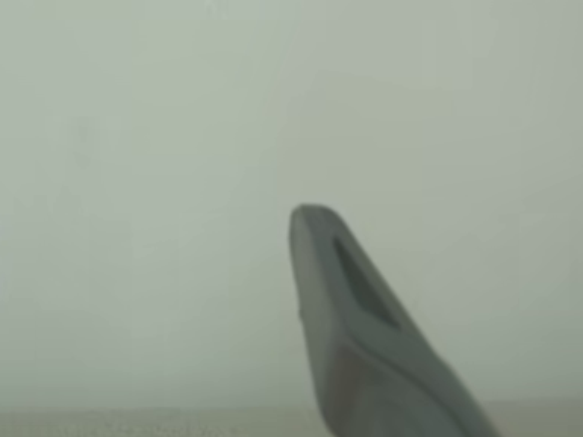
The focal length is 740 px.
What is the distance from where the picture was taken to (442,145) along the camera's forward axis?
604 mm

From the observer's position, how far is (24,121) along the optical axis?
51.5 centimetres

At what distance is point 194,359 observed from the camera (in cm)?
60.3

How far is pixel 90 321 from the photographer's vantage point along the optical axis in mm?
571

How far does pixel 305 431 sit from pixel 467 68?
0.31m

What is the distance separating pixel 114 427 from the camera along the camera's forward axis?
40.3 centimetres

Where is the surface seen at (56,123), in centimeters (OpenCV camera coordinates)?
(-17.2, -7.1, 52.1)

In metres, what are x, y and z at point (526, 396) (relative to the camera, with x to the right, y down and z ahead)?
(0.201, 0.156, 0.691)

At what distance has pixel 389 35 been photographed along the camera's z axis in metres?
0.57

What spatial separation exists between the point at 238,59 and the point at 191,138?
6.8cm

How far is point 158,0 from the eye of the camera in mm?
516

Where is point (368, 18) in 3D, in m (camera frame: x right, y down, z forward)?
(0.056, -0.148, 0.560)

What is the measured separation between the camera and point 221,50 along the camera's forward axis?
0.54 meters

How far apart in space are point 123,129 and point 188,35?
0.08 metres

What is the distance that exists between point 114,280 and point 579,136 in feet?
1.26

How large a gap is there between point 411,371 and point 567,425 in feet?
1.43

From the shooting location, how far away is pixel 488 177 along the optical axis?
2.038 ft
